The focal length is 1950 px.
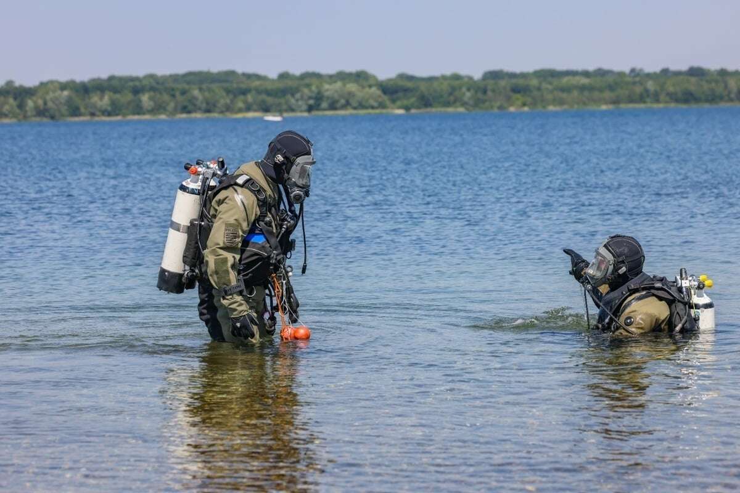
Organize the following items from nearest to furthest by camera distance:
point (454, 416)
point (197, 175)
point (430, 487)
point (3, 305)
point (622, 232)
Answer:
point (430, 487) → point (454, 416) → point (197, 175) → point (3, 305) → point (622, 232)

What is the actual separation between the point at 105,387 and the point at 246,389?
1380 millimetres

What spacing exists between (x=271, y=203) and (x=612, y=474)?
6.12 meters

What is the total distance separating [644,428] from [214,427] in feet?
10.7

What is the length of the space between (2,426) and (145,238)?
2669 centimetres

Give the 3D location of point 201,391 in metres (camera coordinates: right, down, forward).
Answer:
(-1.48, 1.27, 17.18)

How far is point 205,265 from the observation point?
17.7 m

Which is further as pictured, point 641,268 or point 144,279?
point 144,279

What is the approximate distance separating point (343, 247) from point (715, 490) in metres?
25.7

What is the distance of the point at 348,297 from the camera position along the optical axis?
2713 cm

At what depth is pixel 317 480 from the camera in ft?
41.9

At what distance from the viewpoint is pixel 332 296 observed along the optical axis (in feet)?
89.9

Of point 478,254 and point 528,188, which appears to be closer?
point 478,254

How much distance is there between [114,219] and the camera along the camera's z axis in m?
49.4

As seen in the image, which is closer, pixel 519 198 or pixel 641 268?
pixel 641 268

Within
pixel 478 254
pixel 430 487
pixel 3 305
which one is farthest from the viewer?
pixel 478 254

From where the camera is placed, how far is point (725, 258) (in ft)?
106

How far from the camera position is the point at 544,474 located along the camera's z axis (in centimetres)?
1283

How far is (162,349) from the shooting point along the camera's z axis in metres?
20.8

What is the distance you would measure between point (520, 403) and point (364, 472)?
3312 mm

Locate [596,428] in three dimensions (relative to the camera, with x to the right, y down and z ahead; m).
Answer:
(1.70, 1.37, 14.64)

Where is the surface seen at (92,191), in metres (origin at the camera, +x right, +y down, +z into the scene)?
(-9.86, -1.96, 69.30)

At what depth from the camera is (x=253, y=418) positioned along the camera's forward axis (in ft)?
50.6
